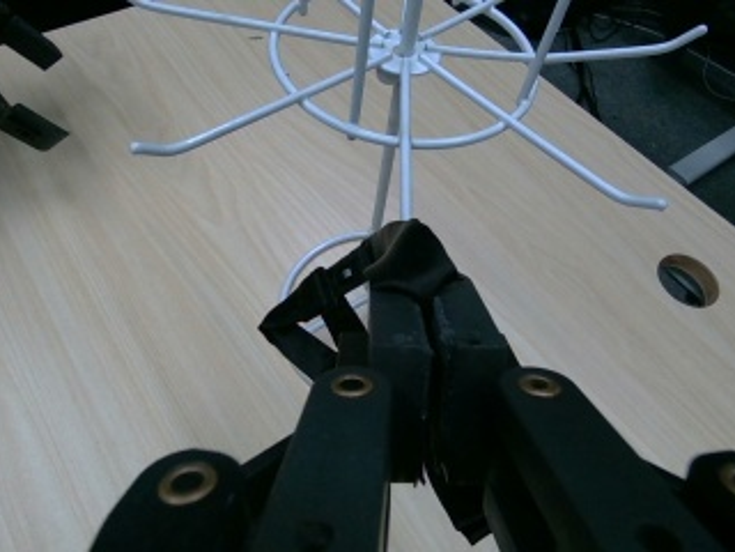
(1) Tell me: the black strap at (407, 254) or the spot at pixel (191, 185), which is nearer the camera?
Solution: The black strap at (407, 254).
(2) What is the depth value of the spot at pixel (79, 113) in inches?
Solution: Approx. 17.2 inches.
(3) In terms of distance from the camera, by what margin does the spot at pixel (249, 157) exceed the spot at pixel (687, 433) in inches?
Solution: Approx. 3.8 inches.
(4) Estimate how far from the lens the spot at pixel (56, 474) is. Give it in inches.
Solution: Approx. 11.3 inches.
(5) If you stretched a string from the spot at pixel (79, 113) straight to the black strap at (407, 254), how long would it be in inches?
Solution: Approx. 17.4 inches.
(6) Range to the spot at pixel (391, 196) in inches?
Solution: Approx. 16.2 inches.
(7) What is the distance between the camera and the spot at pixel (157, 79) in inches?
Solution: Approx. 18.3 inches.
